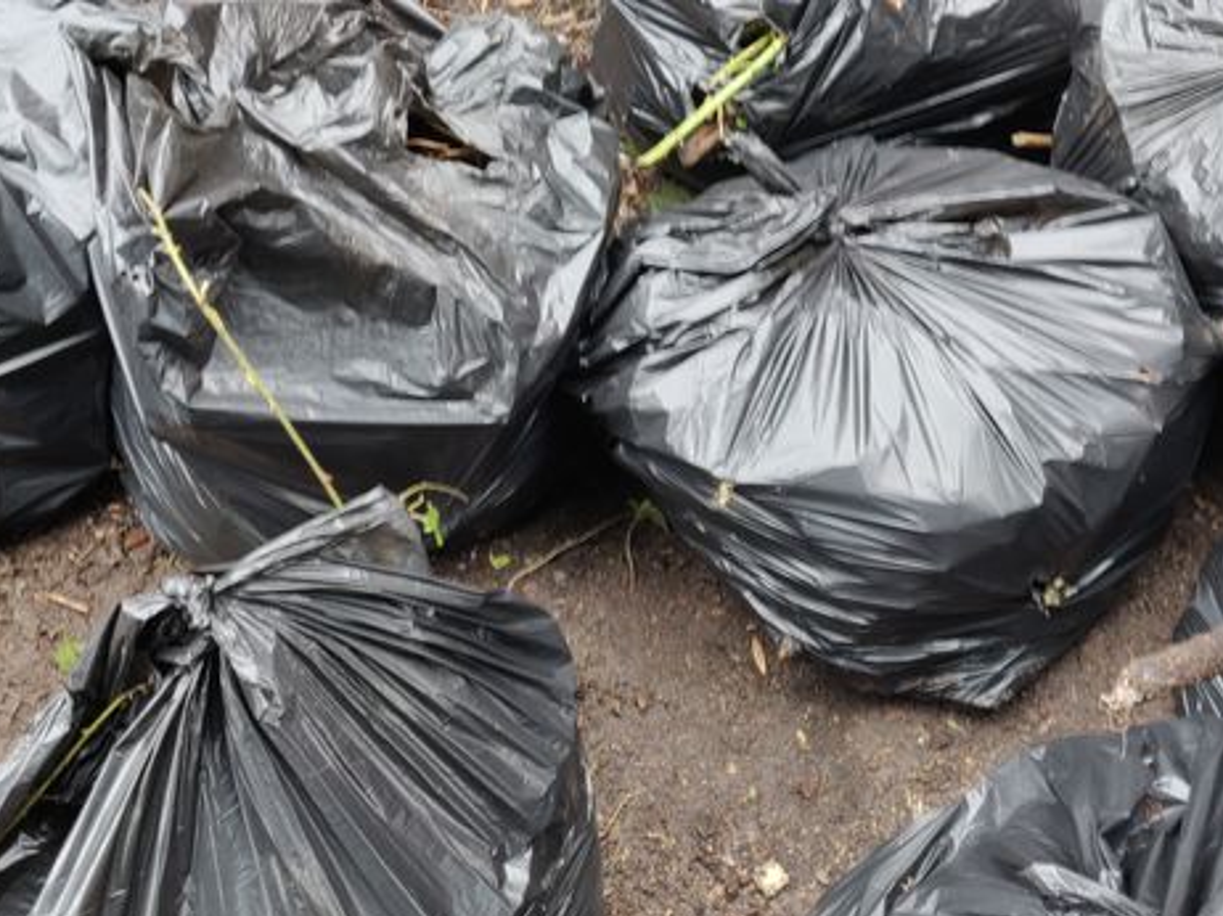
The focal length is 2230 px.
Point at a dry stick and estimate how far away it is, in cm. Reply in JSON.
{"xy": [565, 549], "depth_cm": 178.7}
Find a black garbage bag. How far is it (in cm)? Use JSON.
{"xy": [909, 401], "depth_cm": 154.8}
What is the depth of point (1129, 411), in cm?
154.9
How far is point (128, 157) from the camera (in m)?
1.496
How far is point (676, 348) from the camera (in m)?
1.614
